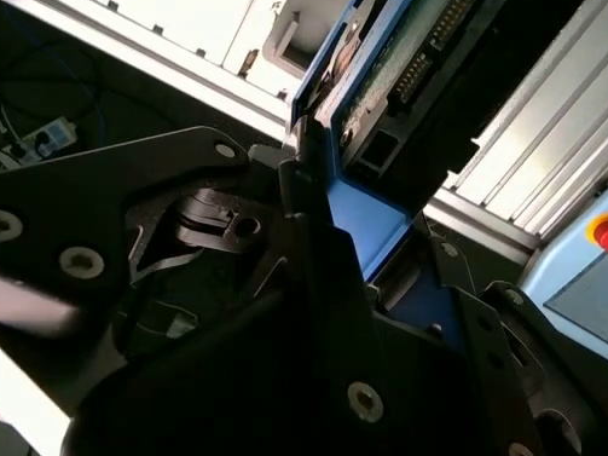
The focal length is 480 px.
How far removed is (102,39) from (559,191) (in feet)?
1.522

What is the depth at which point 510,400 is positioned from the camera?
0.269ft

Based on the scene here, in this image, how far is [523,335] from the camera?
4.52 inches

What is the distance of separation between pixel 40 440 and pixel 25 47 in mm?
1399

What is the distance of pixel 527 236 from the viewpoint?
520mm

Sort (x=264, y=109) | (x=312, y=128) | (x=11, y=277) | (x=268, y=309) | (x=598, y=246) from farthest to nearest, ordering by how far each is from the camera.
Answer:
(x=598, y=246) → (x=264, y=109) → (x=312, y=128) → (x=268, y=309) → (x=11, y=277)

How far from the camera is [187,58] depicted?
412 millimetres

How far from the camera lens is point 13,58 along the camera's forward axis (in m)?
1.205

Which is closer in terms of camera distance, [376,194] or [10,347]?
[10,347]

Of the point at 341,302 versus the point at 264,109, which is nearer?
the point at 341,302

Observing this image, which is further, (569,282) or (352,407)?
(569,282)

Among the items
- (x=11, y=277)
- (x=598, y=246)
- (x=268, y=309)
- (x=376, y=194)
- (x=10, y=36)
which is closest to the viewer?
(x=11, y=277)

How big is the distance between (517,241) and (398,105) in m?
0.457

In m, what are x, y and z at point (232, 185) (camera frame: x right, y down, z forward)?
(-0.016, -0.010, 0.110)

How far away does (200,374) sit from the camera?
2.66 inches

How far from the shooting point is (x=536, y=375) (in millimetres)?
107

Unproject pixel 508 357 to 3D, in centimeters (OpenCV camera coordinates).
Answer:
(3.9, 2.5, 9.2)

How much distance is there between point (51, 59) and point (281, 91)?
1048mm

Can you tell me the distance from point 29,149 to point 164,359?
1462mm

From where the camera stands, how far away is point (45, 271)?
6.6 cm

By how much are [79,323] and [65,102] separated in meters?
1.391

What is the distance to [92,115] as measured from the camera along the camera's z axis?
1.287m

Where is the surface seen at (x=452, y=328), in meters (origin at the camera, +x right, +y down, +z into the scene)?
(0.030, 0.020, 0.097)
